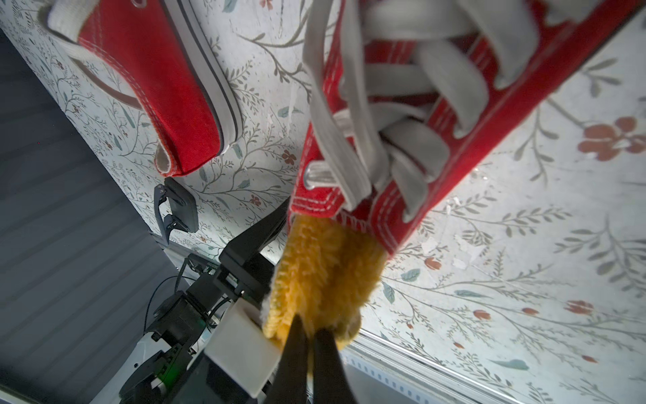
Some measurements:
The fuzzy yellow insole seen at [325, 266] sits 3.2 inches from the camera.
The Euclidean distance from pixel [182, 163] to pixel [48, 378] measures 29.2 inches.
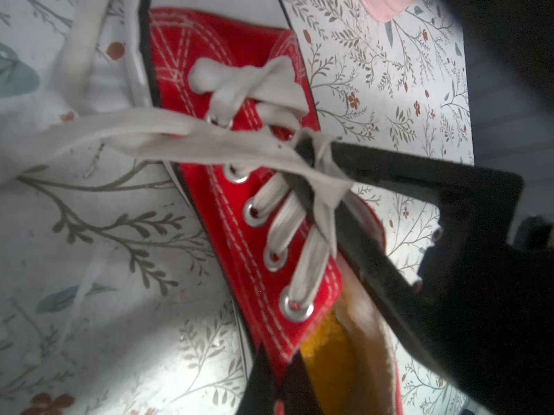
The red sneaker seen at [253, 222] sits 3.2 inches from the camera.
The Euclidean distance from pixel [222, 191] to the red sneaker seen at [253, 222] measures 0.6 inches.
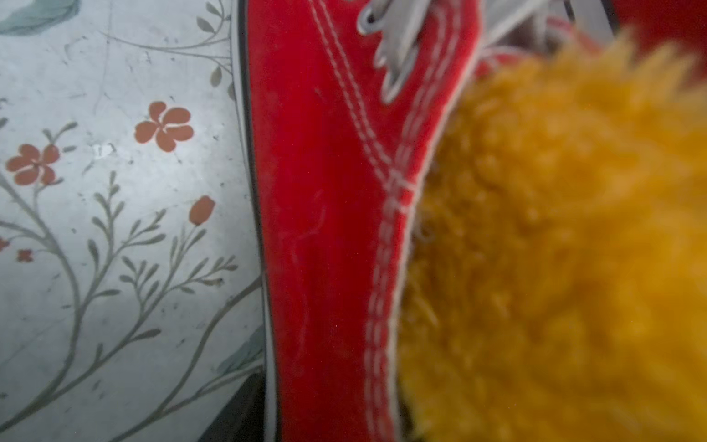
Pixel [139, 418] sits 3.5 inches from the camera.
The Euclidean distance from pixel [73, 169] to pixel [139, 418] measures 2.8 inches.
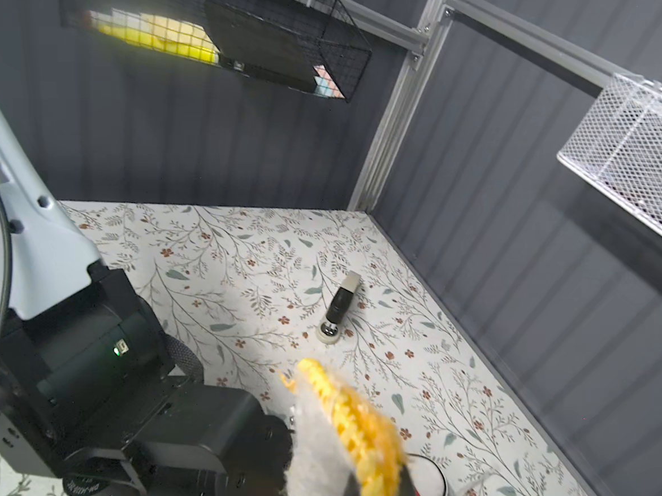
Pixel [526, 103] sits 24.8 inches from the camera.
The Euclidean distance from pixel [228, 110] to pixel [355, 373] measures 19.0 inches.
